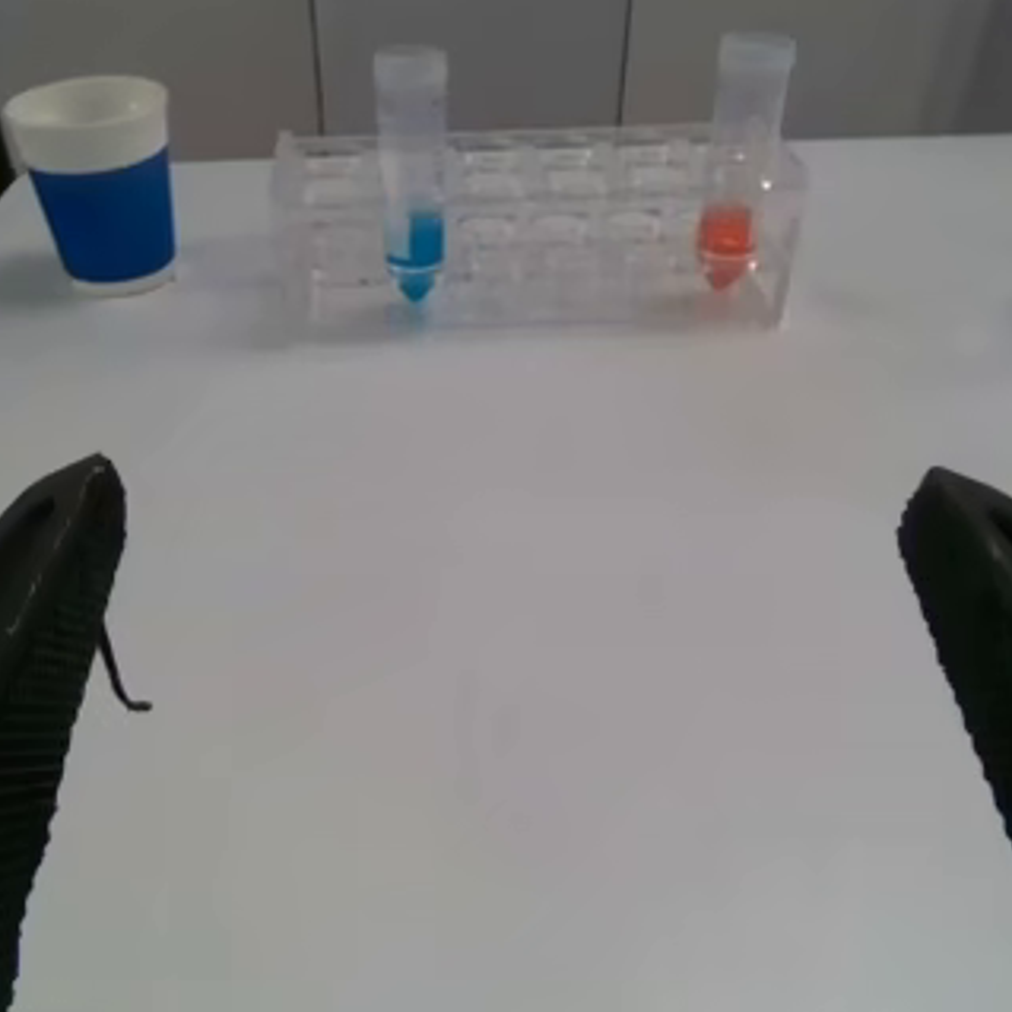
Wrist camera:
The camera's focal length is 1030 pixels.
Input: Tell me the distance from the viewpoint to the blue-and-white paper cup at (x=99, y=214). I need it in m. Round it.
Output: 0.50 m or so.
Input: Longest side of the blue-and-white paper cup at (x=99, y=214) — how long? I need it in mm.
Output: Looks like 108 mm.
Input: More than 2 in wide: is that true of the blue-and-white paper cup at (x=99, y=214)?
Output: yes
